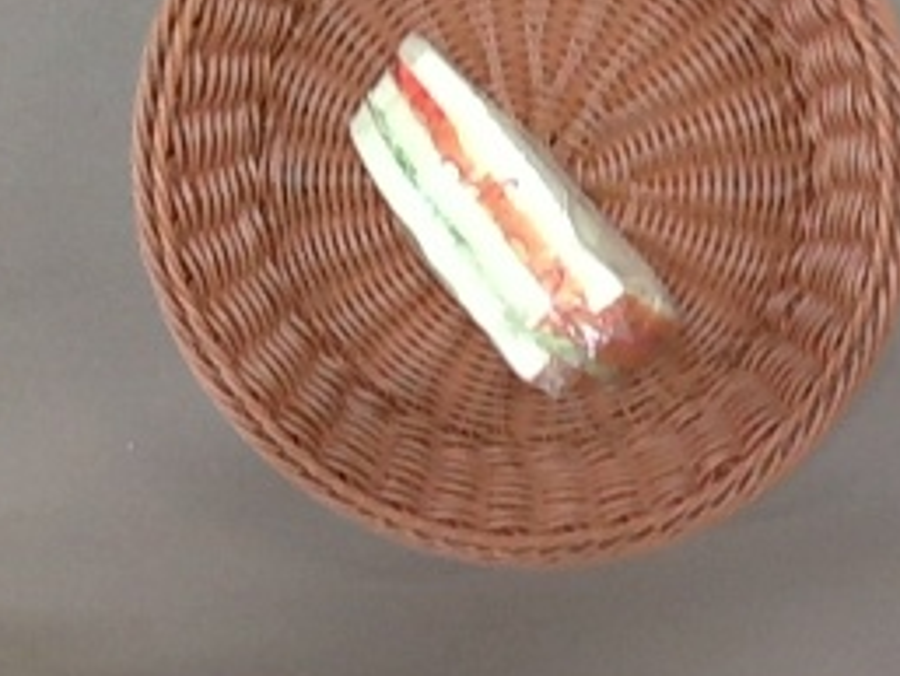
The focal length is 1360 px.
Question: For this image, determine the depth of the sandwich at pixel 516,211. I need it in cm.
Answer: About 46.6 cm.

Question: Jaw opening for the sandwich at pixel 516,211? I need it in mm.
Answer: Around 55 mm across.

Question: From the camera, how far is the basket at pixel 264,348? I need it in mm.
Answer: Close to 545 mm.

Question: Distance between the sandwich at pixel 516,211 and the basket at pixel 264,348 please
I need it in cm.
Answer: Roughly 13.9 cm in a straight line.

